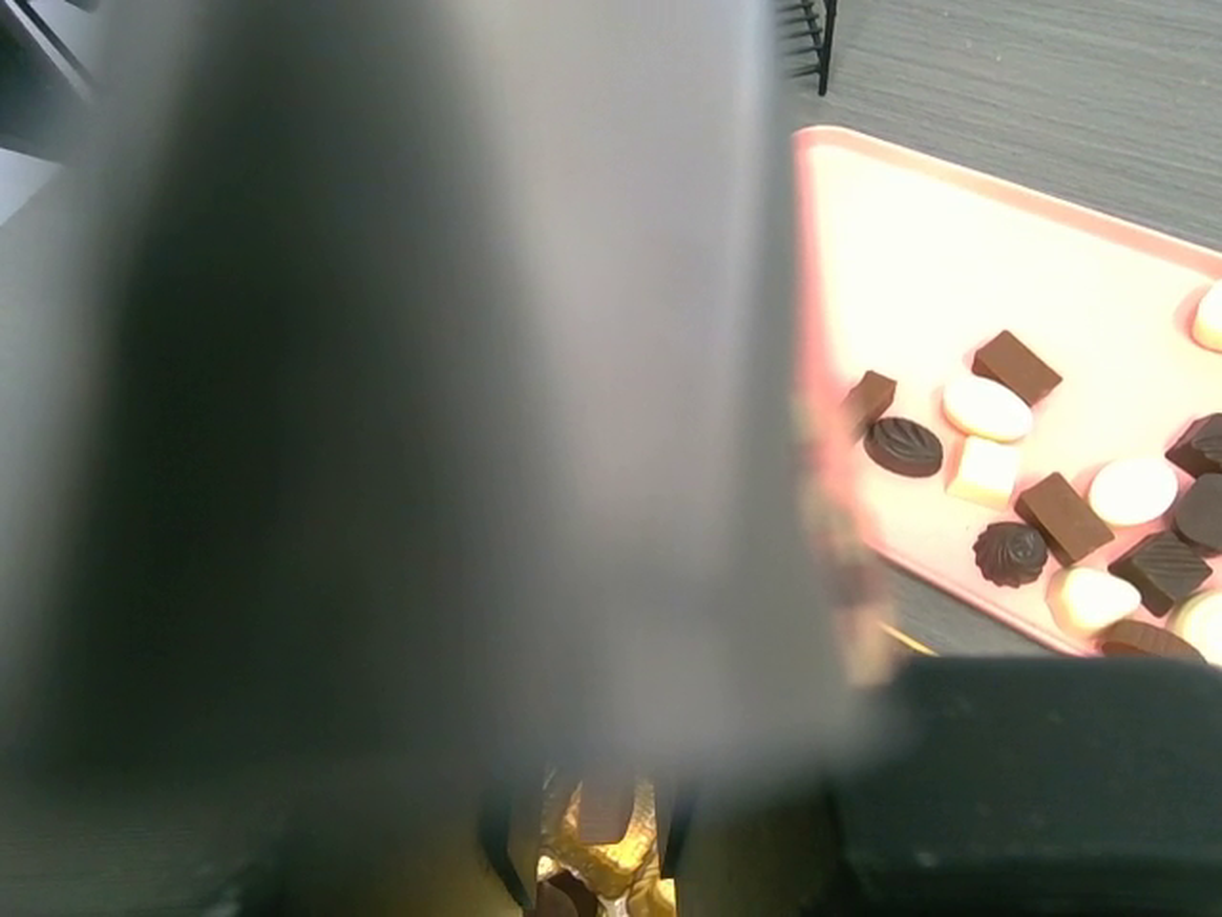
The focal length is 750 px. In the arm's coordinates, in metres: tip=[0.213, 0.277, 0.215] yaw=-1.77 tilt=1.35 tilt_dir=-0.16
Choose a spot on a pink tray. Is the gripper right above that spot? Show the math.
Pink tray: pixel (930, 256)
Spot straight below the gripper: (685, 705)
Error right in the image ~ 0.141 m
Error up in the image ~ 0.224 m
Image right, in the arm's axes = (cos(yaw), sin(yaw)) = (cos(-1.77), sin(-1.77)) = (-0.198, -0.980)
Image up, in the arm's axes = (-sin(yaw), cos(yaw)) = (0.980, -0.198)
Move = error right * image right + error up * image up = 0.141 * (-0.198, -0.980) + 0.224 * (0.980, -0.198) = (0.192, -0.183) m
Target = tip + move = (0.213, 0.277) + (0.192, -0.183) = (0.405, 0.094) m
Distance to move = sqrt(0.192**2 + (-0.183)**2) = 0.265 m
Lined up (within 0.02 m)? 0.265 >= 0.02, so no
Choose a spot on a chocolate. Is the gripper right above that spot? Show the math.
Chocolate: pixel (1051, 505)
Spot straight below the gripper: (685, 705)
Error right in the image ~ 0.161 m
Error up in the image ~ 0.075 m
Image right, in the arm's axes = (cos(yaw), sin(yaw)) = (cos(-1.77), sin(-1.77)) = (-0.198, -0.980)
Image up, in the arm's axes = (-sin(yaw), cos(yaw)) = (0.980, -0.198)
Move = error right * image right + error up * image up = 0.161 * (-0.198, -0.980) + 0.075 * (0.980, -0.198) = (0.042, -0.173) m
Target = tip + move = (0.213, 0.277) + (0.042, -0.173) = (0.255, 0.104) m
Distance to move = sqrt(0.042**2 + (-0.173)**2) = 0.178 m
Lined up (within 0.02 m)? 0.178 >= 0.02, so no
